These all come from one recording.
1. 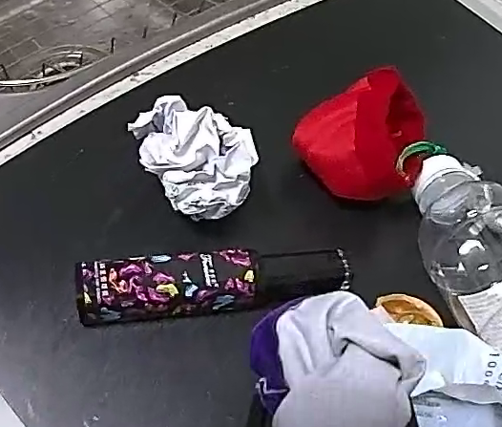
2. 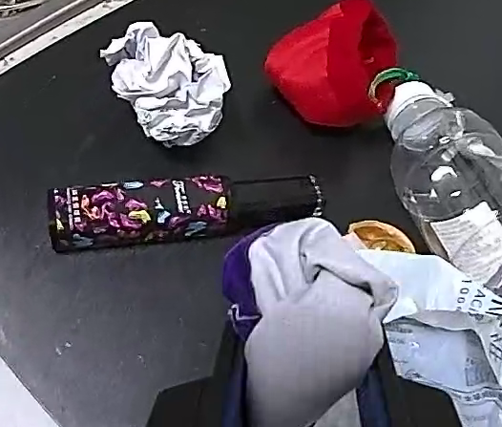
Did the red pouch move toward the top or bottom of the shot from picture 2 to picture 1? Bottom
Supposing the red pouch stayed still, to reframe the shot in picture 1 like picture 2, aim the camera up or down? Down
